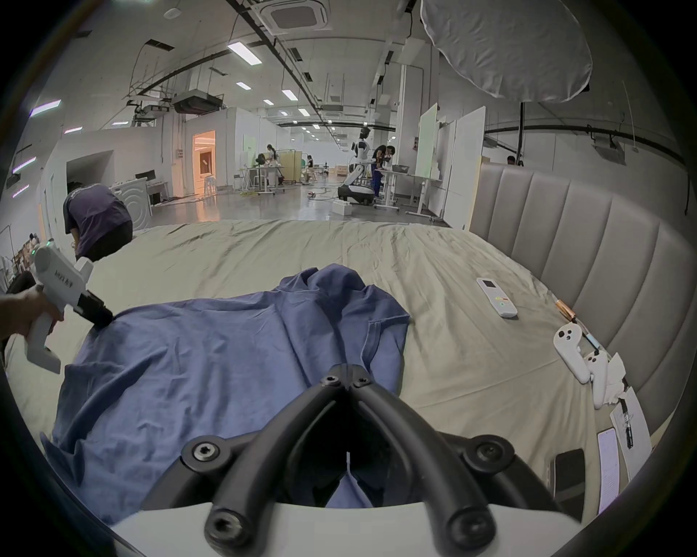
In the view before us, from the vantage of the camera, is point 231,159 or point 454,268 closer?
point 454,268

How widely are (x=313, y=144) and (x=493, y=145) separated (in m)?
7.106

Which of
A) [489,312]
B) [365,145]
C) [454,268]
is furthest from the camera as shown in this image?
[365,145]

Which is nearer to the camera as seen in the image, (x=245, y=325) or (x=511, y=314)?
(x=245, y=325)

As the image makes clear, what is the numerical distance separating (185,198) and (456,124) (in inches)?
287.88

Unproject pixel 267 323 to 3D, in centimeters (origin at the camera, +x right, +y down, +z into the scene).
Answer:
(-12.0, 6.6, 28.5)

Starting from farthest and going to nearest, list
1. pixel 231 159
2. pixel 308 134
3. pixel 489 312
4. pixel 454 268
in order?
pixel 308 134, pixel 231 159, pixel 454 268, pixel 489 312

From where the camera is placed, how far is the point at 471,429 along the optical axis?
0.163 metres

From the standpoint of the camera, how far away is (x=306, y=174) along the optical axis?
5.897 metres

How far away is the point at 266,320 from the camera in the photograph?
290mm

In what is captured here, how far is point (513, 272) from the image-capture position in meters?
0.505

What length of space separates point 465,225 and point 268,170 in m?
5.949

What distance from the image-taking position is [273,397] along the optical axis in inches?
7.64

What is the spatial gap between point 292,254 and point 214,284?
0.691ft

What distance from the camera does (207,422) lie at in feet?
0.490

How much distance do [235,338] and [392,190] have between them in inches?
175.05

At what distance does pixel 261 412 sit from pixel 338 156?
7011mm

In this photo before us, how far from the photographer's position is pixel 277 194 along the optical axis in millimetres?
4791

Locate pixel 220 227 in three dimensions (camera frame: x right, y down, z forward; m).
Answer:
(-0.517, -0.207, 0.712)

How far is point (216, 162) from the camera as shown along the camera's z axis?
508.6 cm

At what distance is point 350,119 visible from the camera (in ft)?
18.531

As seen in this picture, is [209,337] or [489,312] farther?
[489,312]

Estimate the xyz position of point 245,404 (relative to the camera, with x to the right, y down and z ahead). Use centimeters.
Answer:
(-11.4, 13.8, 18.1)
